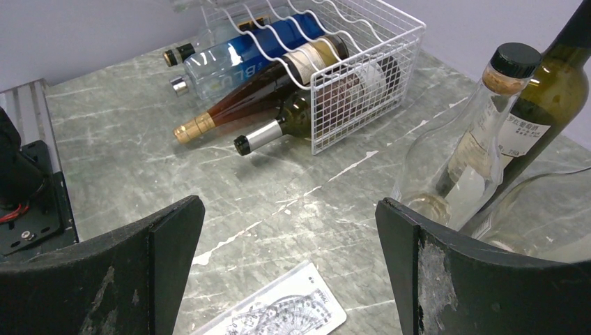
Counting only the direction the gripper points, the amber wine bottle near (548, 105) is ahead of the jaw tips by 128mm.
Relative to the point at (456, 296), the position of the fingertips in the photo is higher.
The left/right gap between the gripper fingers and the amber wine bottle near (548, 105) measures 222mm to the right.
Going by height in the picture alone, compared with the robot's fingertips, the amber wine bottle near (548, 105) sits higher.
